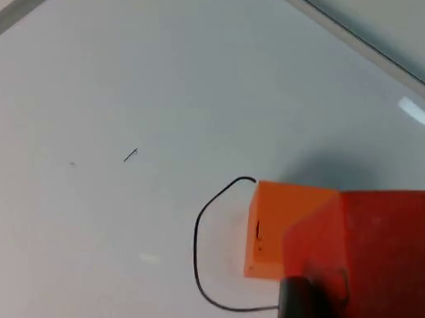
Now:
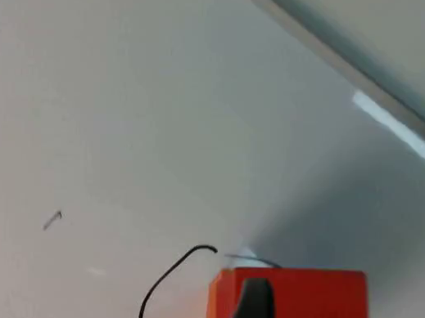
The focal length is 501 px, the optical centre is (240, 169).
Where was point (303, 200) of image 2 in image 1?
[324, 144]
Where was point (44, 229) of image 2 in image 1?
[124, 160]
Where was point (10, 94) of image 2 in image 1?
[96, 62]
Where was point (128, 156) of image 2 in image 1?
[185, 109]
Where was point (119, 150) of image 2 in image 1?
[179, 104]
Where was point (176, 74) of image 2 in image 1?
[222, 46]
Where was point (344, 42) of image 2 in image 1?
[361, 20]
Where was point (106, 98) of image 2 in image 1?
[168, 65]
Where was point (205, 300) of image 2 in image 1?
[246, 217]
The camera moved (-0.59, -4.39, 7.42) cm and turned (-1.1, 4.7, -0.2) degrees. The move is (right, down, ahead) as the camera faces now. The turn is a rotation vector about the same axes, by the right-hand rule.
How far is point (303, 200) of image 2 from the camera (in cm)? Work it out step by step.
Match in image 1: (324, 144)
Lens distortion: small
Corrected for the turn = (324, 144) rotated by (1.1, -4.7, 0.2) degrees = (282, 135)
Parallax in y = 135 - 200 = -65 px
Pixels from centre = 135 - 169 = -34 px
Depth = (focal length * move down - pixels from centre * move ahead) / parallax = (501 * (-4.39) - (-34) * 7.42) / (-65) = (-2199.39 - (-252.28)) / (-65) = -1947.11 / (-65) = 30.0 cm
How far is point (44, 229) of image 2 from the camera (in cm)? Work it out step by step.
Match in image 1: (124, 160)
Lens distortion: small
Corrected for the turn = (124, 160) rotated by (1.1, -4.7, 0.2) degrees = (80, 150)
Parallax in y = 150 - 229 = -79 px
Pixels from centre = 150 - 169 = -19 px
Depth = (focal length * move down - pixels from centre * move ahead) / parallax = (501 * (-4.39) - (-19) * 7.42) / (-79) = (-2199.39 - (-140.98)) / (-79) = -2058.41 / (-79) = 26.1 cm
